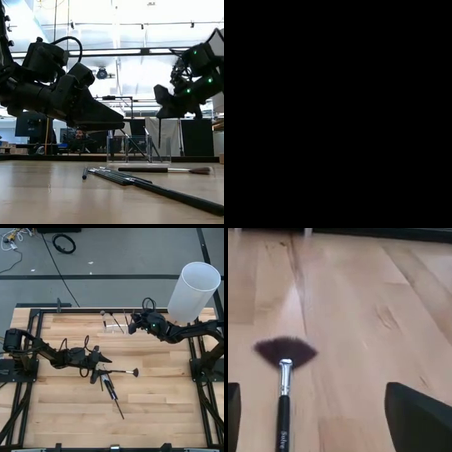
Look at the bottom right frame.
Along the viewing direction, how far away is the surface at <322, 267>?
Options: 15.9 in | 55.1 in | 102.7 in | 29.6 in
15.9 in

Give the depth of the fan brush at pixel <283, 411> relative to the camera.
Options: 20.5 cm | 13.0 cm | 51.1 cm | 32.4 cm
20.5 cm

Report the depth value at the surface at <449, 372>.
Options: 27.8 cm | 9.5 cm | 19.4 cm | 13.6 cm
27.8 cm

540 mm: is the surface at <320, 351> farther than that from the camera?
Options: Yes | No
No

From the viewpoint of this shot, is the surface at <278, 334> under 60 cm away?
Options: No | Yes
Yes

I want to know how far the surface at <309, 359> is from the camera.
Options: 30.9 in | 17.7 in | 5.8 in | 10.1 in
10.1 in

